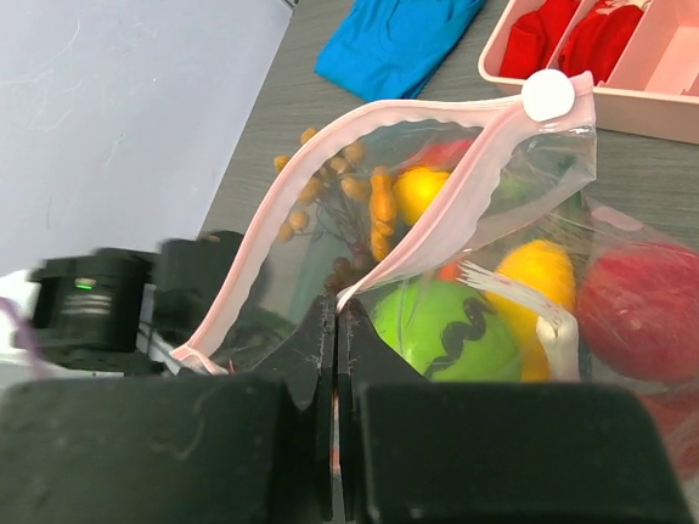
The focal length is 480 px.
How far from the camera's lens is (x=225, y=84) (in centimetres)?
92.3

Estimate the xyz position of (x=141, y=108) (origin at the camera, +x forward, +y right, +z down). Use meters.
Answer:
(0.832, -0.369, -0.272)

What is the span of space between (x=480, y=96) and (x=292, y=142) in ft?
1.09

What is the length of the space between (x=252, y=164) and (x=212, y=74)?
22.4cm

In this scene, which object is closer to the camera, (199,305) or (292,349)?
(292,349)

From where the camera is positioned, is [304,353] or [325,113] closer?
[304,353]

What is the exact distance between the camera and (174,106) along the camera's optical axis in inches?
34.13

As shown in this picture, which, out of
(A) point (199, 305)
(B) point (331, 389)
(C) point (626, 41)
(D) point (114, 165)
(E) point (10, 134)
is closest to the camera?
(B) point (331, 389)

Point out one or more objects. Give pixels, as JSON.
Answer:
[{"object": "clear dotted zip-top bag", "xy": [529, 190]}]

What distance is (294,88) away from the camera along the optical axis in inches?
32.29

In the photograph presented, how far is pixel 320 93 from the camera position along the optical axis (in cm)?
76.1

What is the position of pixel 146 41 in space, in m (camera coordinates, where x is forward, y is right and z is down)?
(0.813, -0.354, -0.384)

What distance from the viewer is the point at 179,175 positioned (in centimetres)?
90.1

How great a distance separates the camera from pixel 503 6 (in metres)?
0.56

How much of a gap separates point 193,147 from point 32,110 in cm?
26.7

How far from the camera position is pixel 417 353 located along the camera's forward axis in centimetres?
17.4

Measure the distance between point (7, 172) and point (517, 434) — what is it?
0.89 meters

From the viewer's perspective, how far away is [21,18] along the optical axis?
27.33 inches
